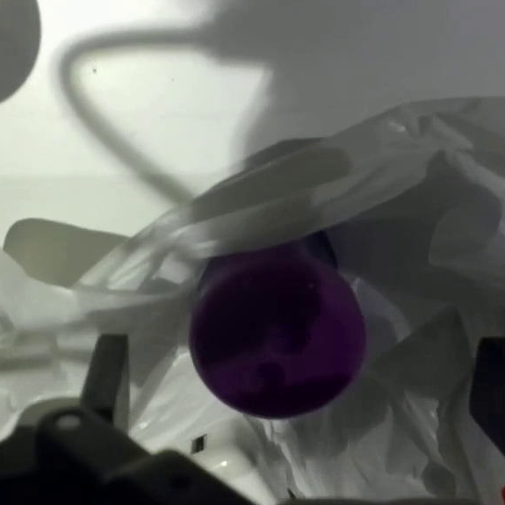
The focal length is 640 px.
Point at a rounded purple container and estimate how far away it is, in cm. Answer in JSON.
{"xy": [277, 332], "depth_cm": 16.0}
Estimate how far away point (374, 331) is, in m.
0.21
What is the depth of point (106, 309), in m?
0.17
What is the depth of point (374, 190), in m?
0.15
